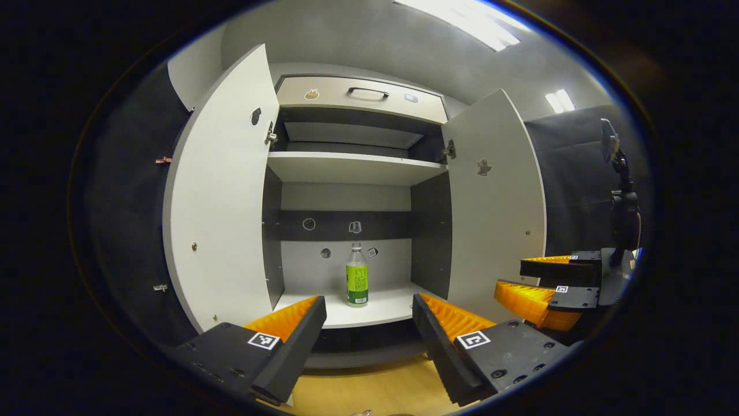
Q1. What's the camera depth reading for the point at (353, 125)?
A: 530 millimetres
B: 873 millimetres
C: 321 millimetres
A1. A

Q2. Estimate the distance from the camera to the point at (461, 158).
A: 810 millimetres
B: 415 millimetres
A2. B

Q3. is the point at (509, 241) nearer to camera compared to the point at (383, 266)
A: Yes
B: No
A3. A

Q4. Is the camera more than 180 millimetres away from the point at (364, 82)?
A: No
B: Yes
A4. B

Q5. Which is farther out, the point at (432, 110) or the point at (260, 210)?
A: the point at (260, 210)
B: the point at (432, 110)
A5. B

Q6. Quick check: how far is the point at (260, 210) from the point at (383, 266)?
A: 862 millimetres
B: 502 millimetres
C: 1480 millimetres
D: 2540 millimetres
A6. B

